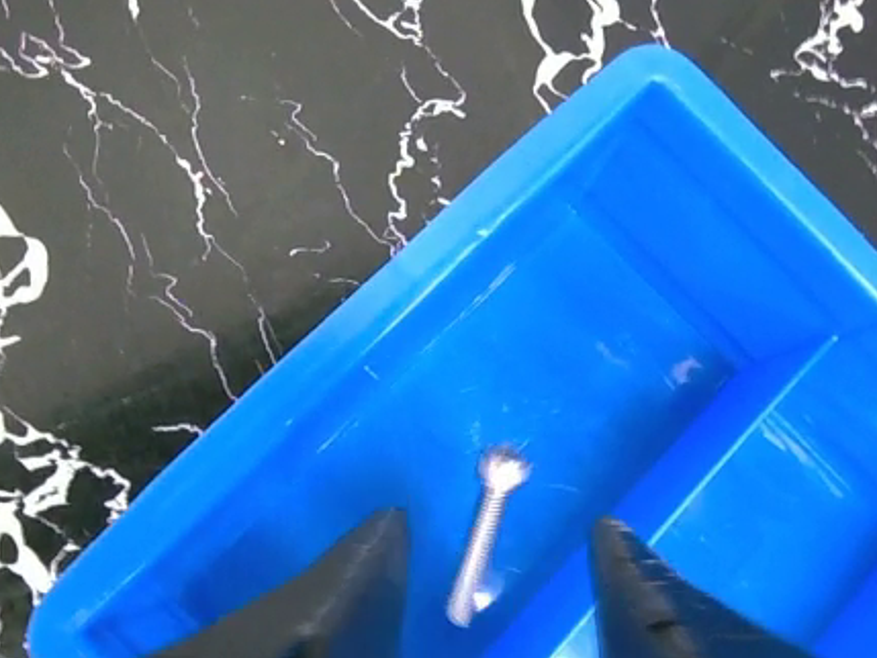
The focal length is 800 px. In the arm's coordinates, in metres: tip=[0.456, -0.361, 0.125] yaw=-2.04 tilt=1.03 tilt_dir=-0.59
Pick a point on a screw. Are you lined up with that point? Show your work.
Screw: pixel (501, 468)
Where the gripper would land if lowered vertically: (438, 548)
Error right in the image ≈ 0.014 m
Error up in the image ≈ 0.023 m
Image right, in the arm's axes = (cos(yaw), sin(yaw)) = (cos(-2.04), sin(-2.04)) = (-0.452, -0.892)
Image up, in the arm's axes = (-sin(yaw), cos(yaw)) = (0.892, -0.452)
Move = error right × image right + error up × image up = 0.014 × (-0.452, -0.892) + 0.023 × (0.892, -0.452) = (0.014, -0.023) m
Goal = tip + move = (0.456, -0.361) + (0.014, -0.023) = (0.470, -0.384) m
Length of the move = √(0.014² + (-0.023)²) = 0.027 m
Lined up (within 0.02 m)? 0.027 ≥ 0.02, so no
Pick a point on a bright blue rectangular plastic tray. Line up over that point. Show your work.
Bright blue rectangular plastic tray: pixel (642, 305)
Where the gripper would land if lowered vertically: (438, 548)
Error right in the image ≈ 0.066 m
Error up in the image ≈ 0.082 m
Image right, in the arm's axes = (cos(yaw), sin(yaw)) = (cos(-2.04), sin(-2.04)) = (-0.452, -0.892)
Image up, in the arm's axes = (-sin(yaw), cos(yaw)) = (0.892, -0.452)
Move = error right × image right + error up × image up = 0.066 × (-0.452, -0.892) + 0.082 × (0.892, -0.452) = (0.043, -0.096) m
Goal = tip + move = (0.456, -0.361) + (0.043, -0.096) = (0.499, -0.457) m
Length of the move = √(0.043² + (-0.096)²) = 0.105 m
Lined up to begin with (within 0.02 m)? 0.105 ≥ 0.02, so no
